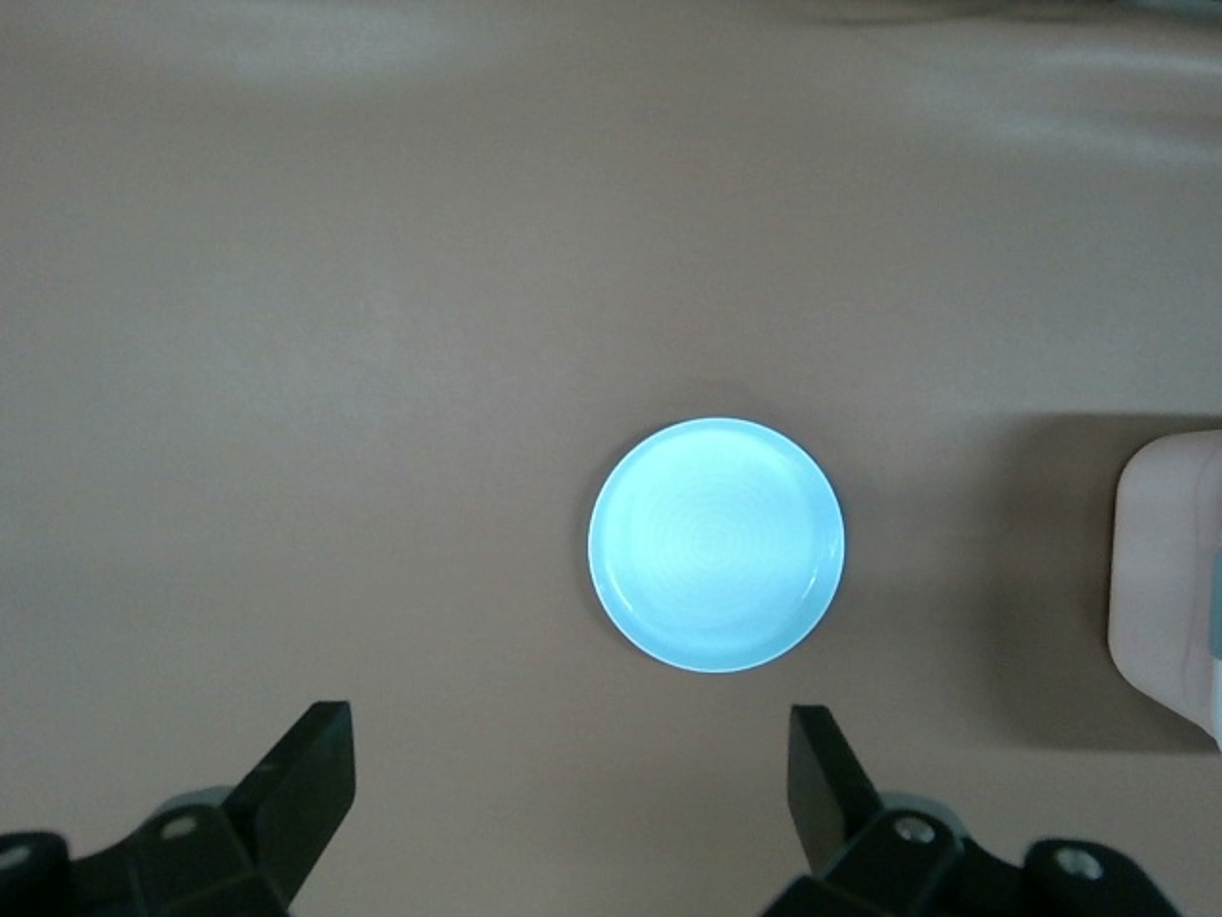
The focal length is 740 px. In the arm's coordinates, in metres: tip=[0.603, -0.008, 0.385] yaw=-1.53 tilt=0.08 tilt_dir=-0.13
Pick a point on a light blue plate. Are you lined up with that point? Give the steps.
Light blue plate: pixel (718, 524)
Spot straight below the gripper: (597, 546)
Error right in the picture ~ 0.090 m
Error up in the picture ~ 0.013 m
Picture right, in the arm's axes = (cos(yaw), sin(yaw)) = (cos(-1.53), sin(-1.53)) = (0.041, -0.999)
Picture up, in the arm's axes = (-sin(yaw), cos(yaw)) = (0.999, 0.041)
Move = error right * picture right + error up * picture up = 0.090 * (0.041, -0.999) + 0.013 * (0.999, 0.041) = (0.017, -0.089) m
New position = tip + move = (0.603, -0.008) + (0.017, -0.089) = (0.620, -0.097) m
Length of the move = sqrt(0.017**2 + (-0.089)**2) = 0.091 m
Lined up (within 0.02 m)? 0.091 >= 0.02, so no
